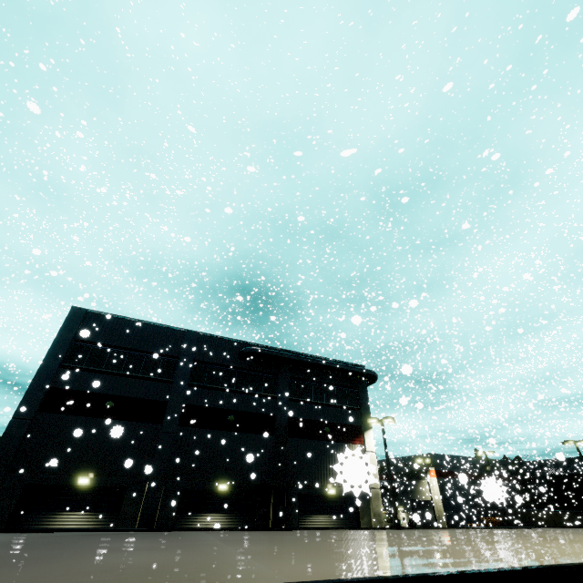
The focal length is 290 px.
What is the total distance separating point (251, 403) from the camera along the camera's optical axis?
22.6m

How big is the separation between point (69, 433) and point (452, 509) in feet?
176

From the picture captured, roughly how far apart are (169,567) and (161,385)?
21536mm

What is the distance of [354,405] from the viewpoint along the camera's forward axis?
26.2 meters

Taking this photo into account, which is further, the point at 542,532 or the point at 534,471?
the point at 534,471

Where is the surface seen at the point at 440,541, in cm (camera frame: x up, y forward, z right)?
(-254, 296, 151)

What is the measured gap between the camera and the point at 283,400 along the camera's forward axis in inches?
925

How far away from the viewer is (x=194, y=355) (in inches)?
894

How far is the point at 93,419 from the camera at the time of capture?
59.5ft

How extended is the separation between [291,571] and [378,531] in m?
2.94

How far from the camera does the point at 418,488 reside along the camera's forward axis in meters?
49.5

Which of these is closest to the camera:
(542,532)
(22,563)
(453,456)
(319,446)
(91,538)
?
(22,563)

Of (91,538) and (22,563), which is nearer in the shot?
(22,563)

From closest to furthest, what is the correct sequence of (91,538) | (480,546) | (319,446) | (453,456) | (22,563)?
(22,563), (91,538), (480,546), (319,446), (453,456)

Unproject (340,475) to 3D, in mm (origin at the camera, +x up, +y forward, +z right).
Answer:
(-758, 1198, 200)

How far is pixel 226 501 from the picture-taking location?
18953 mm

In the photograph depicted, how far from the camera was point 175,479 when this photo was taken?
59.0ft

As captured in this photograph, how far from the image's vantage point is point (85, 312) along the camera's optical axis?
68.7ft

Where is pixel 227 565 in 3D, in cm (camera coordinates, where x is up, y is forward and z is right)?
(-156, 166, -37)

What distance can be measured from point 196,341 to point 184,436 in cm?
684

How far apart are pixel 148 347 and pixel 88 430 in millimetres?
6065

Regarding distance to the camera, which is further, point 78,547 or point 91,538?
point 91,538

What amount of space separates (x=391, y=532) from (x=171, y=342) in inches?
850
